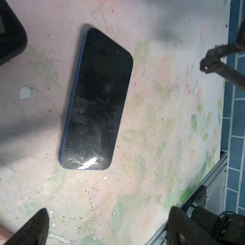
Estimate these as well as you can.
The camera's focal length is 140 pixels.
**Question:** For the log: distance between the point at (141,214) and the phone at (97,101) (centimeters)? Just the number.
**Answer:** 21.7

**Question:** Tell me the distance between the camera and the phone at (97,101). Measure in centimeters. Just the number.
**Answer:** 16.4

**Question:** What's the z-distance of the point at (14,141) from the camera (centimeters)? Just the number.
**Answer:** 11.7

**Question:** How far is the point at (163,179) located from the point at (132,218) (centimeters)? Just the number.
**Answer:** 9.9

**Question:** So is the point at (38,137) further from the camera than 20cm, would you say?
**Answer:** No.

